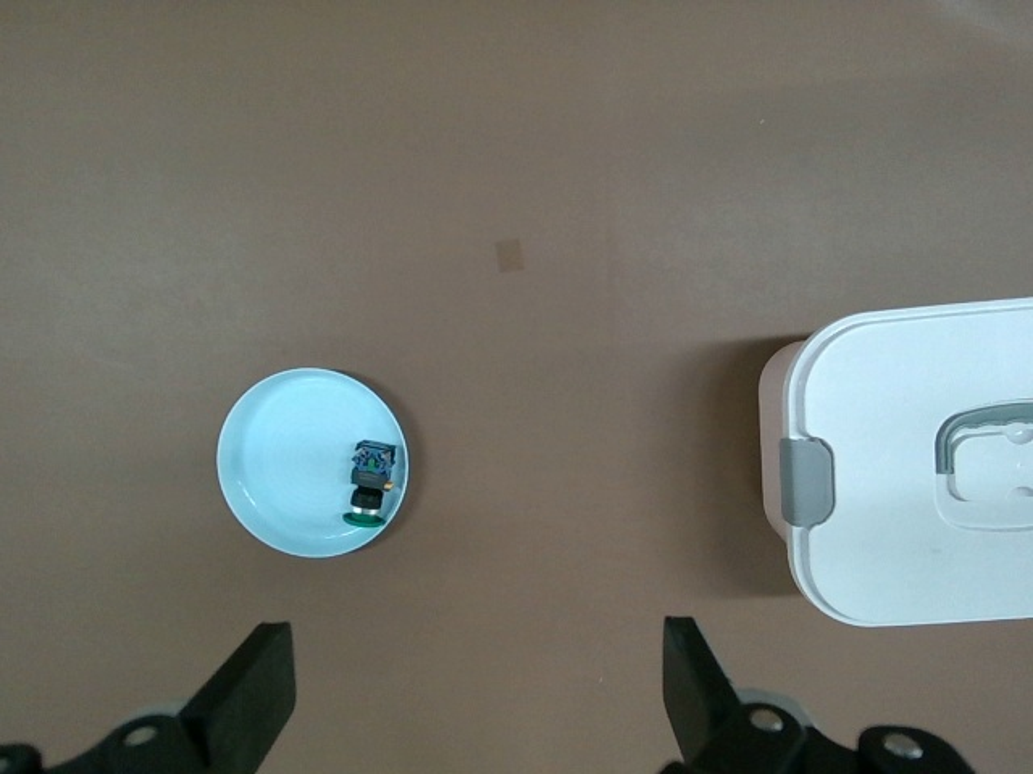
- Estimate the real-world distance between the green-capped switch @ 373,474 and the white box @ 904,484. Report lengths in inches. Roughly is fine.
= 17
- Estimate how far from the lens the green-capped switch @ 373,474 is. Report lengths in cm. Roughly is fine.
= 59
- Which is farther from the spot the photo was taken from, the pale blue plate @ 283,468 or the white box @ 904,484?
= pale blue plate
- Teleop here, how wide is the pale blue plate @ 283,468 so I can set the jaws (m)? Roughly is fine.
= 0.19
